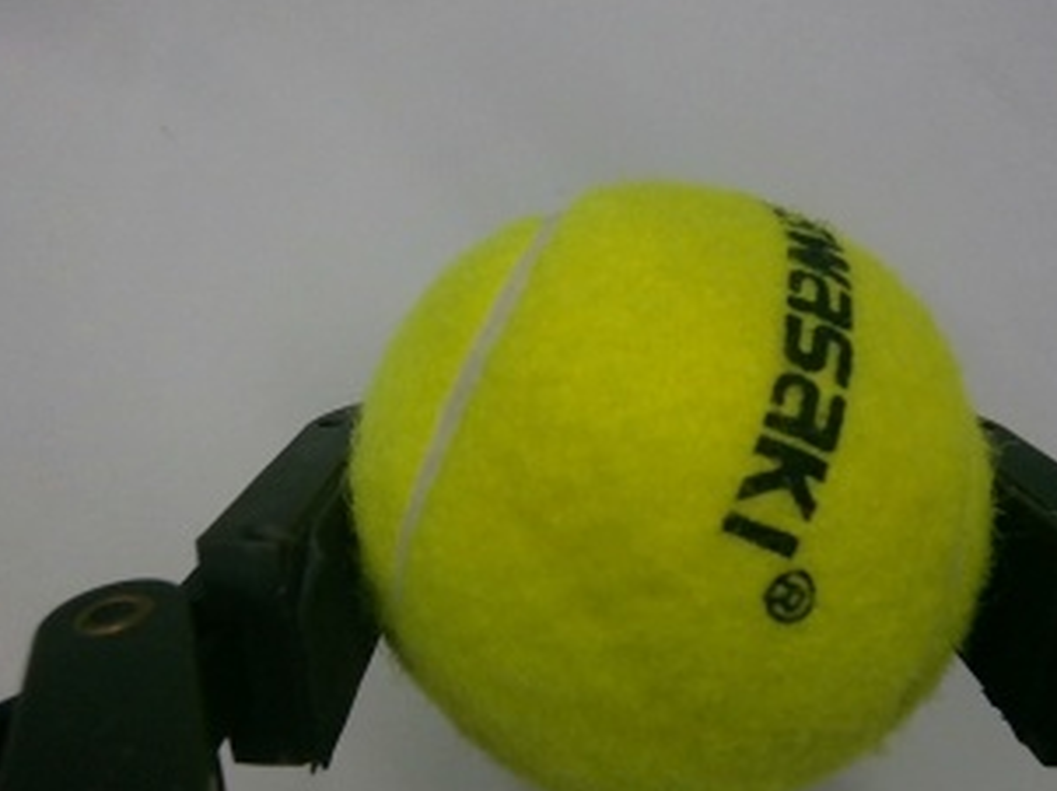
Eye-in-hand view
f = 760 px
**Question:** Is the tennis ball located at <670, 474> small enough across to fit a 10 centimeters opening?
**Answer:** yes

